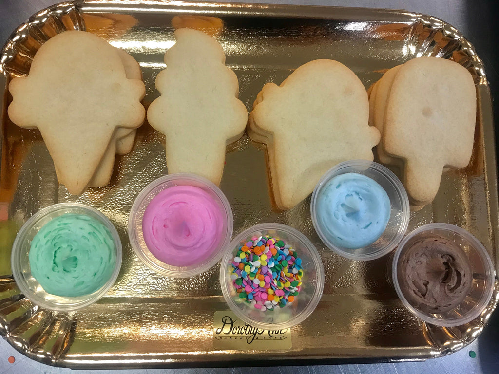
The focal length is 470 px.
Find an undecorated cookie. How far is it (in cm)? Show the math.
Location: (196, 106)
Edges: (193, 29), (201, 175)
Apparent size = sqrt((201 - 193)**2 + (175 - 29)**2) = 146 px
True size ~ 9.8 cm
Depth = focal length * true size / apparent size = 470 * 9.8 / 146 = 31.5 cm
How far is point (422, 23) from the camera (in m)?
0.350
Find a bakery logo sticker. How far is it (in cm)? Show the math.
Location: (246, 334)
Edges: (213, 328), (290, 344)
Apparent size = sqrt((290 - 213)**2 + (344 - 328)**2) = 79 px
True size ~ 5.4 cm
Depth = focal length * true size / apparent size = 470 * 5.4 / 79 = 32.1 cm
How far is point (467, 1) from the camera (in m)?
0.396
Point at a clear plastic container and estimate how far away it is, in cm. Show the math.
Location: (24, 260)
Edges: (39, 305), (77, 203)
Apparent size = sqrt((77 - 39)**2 + (305 - 203)**2) = 109 px
True size ~ 7.2 cm
Depth = focal length * true size / apparent size = 470 * 7.2 / 109 = 31.0 cm
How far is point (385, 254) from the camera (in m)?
0.339
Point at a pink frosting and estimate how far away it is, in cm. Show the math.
Location: (183, 225)
Edges: (147, 247), (218, 203)
Apparent size = sqrt((218 - 147)**2 + (247 - 203)**2) = 84 px
True size ~ 5.5 cm
Depth = focal length * true size / apparent size = 470 * 5.5 / 84 = 30.8 cm
